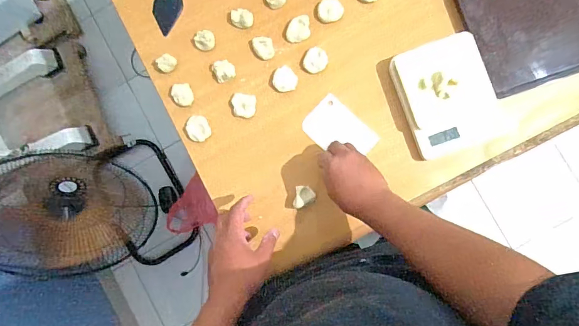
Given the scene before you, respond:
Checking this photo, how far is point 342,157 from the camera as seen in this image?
537mm

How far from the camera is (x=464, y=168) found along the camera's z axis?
0.617m

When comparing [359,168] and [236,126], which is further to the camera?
[236,126]

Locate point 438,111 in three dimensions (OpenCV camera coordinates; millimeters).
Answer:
(232, -81, 594)

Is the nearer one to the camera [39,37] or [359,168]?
[359,168]

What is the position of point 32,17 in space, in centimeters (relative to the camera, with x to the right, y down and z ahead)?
(-101.5, -57.8, 152.1)

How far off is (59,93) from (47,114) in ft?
0.314

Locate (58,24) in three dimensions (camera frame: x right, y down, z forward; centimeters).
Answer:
(-94.4, -56.8, 156.8)

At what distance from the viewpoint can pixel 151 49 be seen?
0.670m

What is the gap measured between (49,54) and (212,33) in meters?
1.172

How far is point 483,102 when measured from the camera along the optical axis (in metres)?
0.589

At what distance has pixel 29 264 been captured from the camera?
1080 mm

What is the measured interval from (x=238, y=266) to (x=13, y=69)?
1441 millimetres

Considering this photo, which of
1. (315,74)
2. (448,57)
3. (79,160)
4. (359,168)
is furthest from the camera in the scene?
(79,160)

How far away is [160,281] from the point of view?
4.699 ft

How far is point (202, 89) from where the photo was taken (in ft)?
2.151

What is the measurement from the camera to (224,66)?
0.652 meters

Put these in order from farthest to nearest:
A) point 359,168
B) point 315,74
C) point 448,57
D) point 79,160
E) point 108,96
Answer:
1. point 108,96
2. point 79,160
3. point 315,74
4. point 448,57
5. point 359,168

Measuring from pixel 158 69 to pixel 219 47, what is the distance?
0.112 meters

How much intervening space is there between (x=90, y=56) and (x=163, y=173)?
0.596 meters

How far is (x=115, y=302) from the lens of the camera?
1.346 metres

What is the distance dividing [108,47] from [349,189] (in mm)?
1430

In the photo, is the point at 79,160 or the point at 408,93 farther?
the point at 79,160
